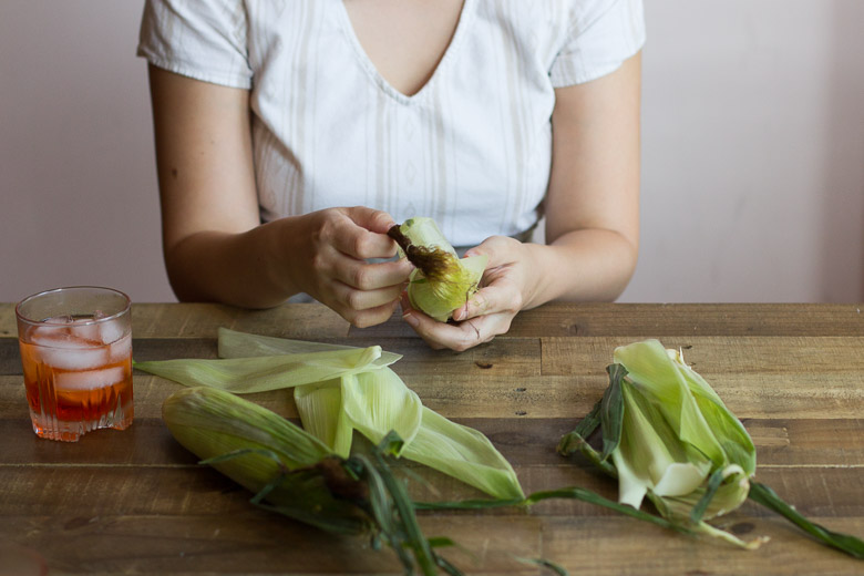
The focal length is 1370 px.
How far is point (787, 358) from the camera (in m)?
1.044
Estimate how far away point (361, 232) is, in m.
1.009
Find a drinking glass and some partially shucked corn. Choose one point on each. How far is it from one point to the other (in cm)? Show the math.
Drinking glass: pixel (76, 360), depth ≈ 92.8 cm
Partially shucked corn: pixel (264, 455), depth ≈ 86.2 cm
Offset across the image ≈ 14.7 cm
Depth offset = 92.8 - 86.2 = 6.6 cm
Distance = sqrt(offset across the image^2 + depth offset^2) = sqrt(14.7^2 + 6.6^2) = 16.1 cm
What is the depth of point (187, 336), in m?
1.107
